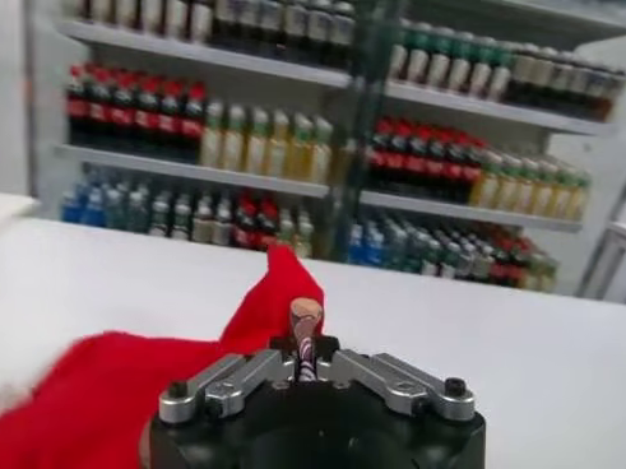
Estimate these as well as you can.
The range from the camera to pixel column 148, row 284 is 47 cm.
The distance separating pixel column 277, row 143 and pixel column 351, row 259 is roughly 49 cm.
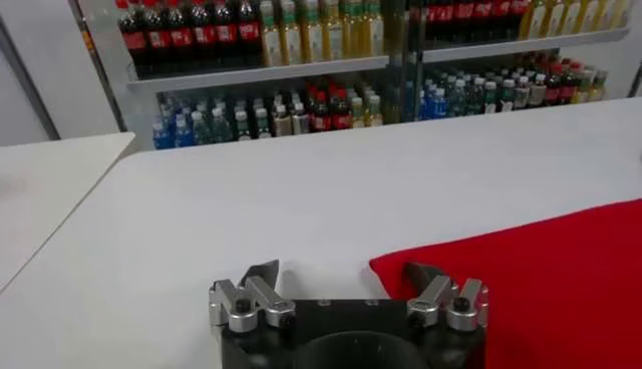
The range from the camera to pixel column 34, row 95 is 160 cm.
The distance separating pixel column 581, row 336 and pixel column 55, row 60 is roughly 207 cm.
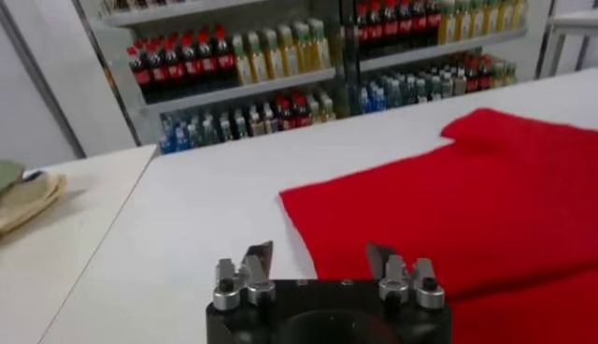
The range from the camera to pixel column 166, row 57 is 129 cm.
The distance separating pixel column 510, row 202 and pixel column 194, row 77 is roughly 129 cm.
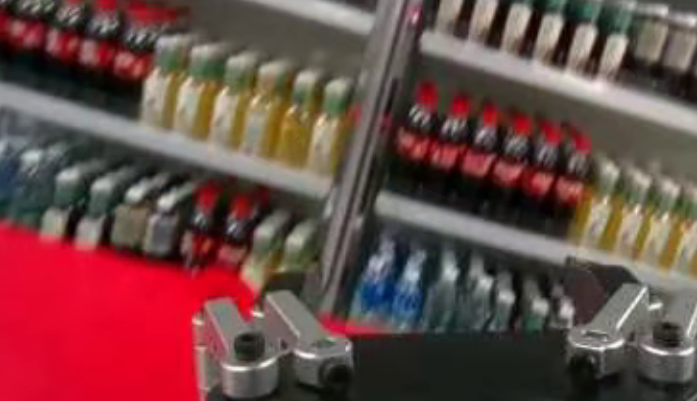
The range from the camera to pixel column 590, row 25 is 96 cm.
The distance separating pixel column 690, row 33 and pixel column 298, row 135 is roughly 66 cm.
